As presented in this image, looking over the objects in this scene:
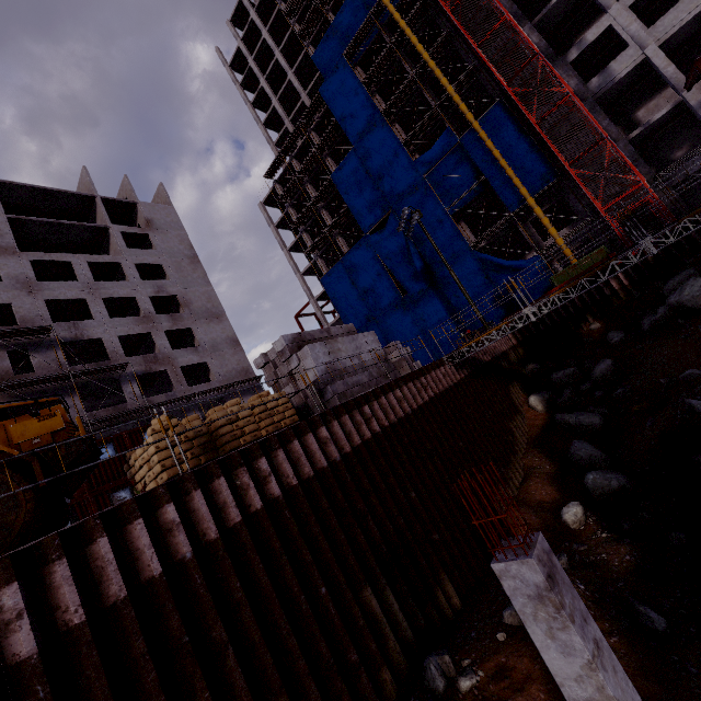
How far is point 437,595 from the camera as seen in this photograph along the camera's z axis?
8.96 metres

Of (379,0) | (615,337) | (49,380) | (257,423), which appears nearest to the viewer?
(257,423)

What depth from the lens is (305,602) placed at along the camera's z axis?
6.68 m

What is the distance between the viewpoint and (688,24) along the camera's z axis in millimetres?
23109

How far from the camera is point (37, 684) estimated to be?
419cm

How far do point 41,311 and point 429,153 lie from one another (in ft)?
115

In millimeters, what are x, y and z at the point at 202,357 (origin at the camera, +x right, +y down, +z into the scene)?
(-14873, 713, 35125)

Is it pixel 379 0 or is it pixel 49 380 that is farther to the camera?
pixel 379 0

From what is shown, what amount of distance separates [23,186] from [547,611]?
4625cm

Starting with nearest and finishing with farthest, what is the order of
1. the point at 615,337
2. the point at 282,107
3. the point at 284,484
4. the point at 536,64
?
the point at 284,484
the point at 615,337
the point at 536,64
the point at 282,107

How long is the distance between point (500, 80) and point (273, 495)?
109ft

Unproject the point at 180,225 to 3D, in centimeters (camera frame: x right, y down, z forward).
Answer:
(-2039, -1502, 4197)

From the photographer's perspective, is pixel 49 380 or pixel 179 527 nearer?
pixel 179 527

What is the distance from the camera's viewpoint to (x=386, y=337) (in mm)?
37656

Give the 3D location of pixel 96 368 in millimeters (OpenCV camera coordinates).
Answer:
(-19329, 1378, 26719)

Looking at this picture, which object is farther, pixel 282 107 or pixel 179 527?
pixel 282 107

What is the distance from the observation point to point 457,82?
29.7 m

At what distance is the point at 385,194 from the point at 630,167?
19484mm

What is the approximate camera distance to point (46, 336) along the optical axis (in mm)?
26875

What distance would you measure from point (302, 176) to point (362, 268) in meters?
14.8

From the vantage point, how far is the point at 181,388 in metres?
32.2

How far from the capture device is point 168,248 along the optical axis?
39062mm

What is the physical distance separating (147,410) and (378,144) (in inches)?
1277
